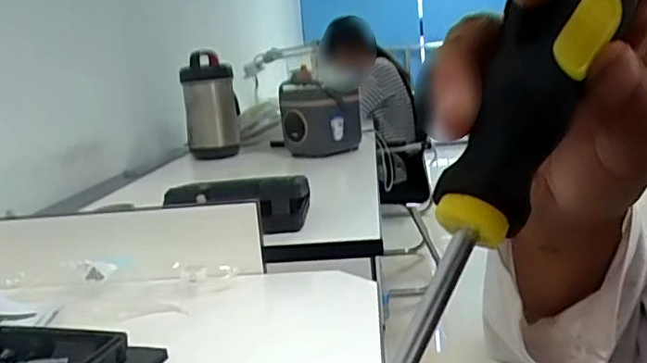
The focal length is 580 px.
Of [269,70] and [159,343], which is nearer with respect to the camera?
[159,343]

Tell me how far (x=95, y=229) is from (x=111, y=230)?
21 mm

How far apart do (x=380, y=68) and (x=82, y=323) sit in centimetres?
191.1

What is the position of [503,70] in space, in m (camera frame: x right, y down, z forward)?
(0.045, -0.028, 0.144)

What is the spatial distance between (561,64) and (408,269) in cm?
239.5

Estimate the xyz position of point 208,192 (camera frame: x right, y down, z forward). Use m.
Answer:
(-0.177, 0.016, 0.887)

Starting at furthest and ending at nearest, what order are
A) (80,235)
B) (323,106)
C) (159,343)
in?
(323,106)
(80,235)
(159,343)

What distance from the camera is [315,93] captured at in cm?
158.7

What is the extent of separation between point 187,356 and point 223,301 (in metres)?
0.085

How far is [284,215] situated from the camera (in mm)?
843

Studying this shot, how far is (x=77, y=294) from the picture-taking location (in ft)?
2.346

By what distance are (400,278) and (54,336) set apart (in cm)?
200.2

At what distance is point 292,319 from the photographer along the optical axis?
73.5 cm

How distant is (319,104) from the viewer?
157.9cm

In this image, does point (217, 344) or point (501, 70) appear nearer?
point (501, 70)

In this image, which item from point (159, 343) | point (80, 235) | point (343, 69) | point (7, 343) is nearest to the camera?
point (7, 343)

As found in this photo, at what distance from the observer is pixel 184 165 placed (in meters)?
1.690

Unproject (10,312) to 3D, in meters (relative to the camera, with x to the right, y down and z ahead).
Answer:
(-0.354, 0.148, 0.653)

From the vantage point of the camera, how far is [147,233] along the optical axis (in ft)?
2.522

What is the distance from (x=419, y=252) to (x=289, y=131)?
1.384m

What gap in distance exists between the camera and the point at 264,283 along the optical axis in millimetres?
709

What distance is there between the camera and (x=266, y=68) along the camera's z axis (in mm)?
2048

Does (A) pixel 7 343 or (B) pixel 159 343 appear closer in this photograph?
(A) pixel 7 343
